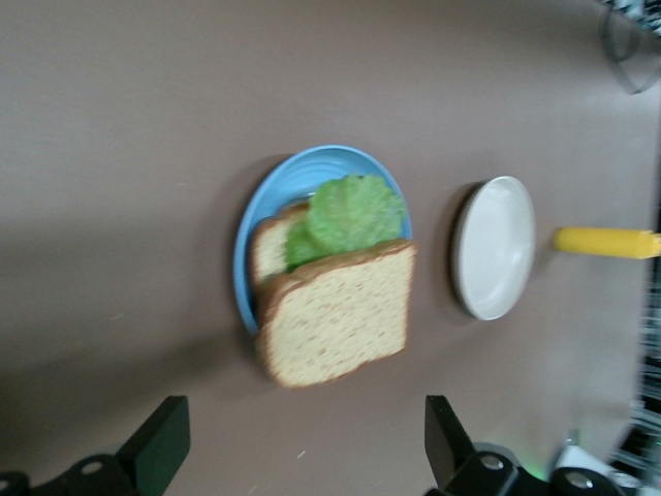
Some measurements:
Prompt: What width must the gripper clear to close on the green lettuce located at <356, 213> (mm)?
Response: 61 mm

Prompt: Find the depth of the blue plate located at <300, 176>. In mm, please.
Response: 345 mm

